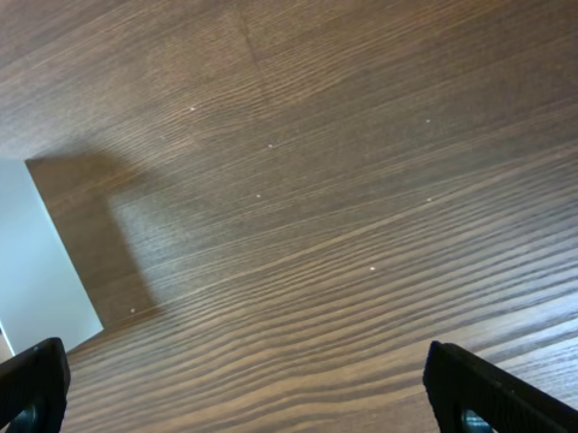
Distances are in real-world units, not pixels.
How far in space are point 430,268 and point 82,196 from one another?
320 millimetres

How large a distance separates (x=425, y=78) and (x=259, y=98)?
0.450 feet

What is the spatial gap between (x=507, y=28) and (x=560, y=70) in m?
0.052

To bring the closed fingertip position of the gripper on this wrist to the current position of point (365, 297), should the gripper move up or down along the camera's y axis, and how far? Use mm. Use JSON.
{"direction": "down", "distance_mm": 35}

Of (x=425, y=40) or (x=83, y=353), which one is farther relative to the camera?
(x=83, y=353)

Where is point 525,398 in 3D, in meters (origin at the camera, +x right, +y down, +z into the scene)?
(0.040, 0.031, 0.069)

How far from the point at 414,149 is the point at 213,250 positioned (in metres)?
0.192

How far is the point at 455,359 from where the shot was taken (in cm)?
8.7

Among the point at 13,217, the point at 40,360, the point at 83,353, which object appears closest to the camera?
the point at 40,360

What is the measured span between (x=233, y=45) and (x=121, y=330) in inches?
11.12

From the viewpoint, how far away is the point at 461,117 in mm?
325

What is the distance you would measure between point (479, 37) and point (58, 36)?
372 mm

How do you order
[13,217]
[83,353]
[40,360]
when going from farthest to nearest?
[83,353], [13,217], [40,360]

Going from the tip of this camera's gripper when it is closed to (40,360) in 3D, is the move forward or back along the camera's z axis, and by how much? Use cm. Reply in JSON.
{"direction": "back", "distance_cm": 1.8}

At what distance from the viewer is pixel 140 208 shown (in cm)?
35.2

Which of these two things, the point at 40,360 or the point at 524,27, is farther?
the point at 524,27

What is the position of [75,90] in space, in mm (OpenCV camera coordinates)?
(-202, -119, 352)

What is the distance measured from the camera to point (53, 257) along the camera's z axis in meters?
0.340

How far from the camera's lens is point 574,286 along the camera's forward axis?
0.324m

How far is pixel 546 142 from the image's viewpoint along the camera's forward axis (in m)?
0.321

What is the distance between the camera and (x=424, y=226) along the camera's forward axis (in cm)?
33.2

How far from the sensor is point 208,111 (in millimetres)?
342

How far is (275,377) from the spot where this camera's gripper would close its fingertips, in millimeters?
277

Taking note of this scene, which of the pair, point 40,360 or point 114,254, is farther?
point 114,254

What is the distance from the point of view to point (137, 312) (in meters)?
0.357

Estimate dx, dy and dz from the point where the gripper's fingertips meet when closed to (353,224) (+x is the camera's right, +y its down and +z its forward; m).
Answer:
(0.062, -0.028, 0.242)

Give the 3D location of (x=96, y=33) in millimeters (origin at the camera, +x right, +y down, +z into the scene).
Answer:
(-179, -172, 348)
